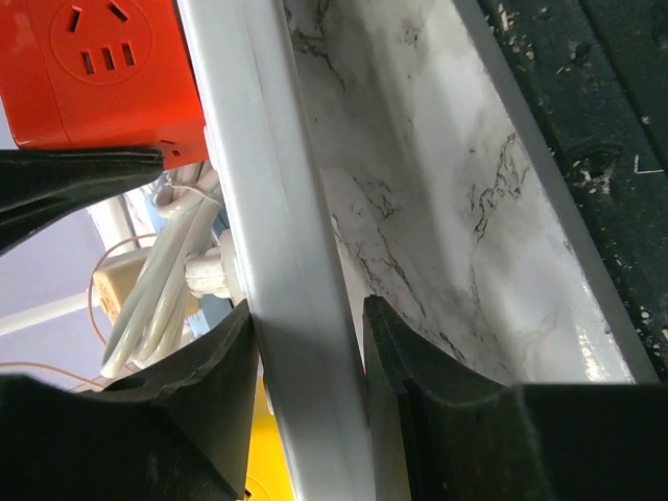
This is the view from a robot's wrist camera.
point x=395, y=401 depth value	3 inches.
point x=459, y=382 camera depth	3 inches.
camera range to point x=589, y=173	6 inches.
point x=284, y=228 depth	5 inches.
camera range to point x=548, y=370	6 inches.
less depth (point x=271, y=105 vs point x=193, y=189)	Point x=271, y=105.
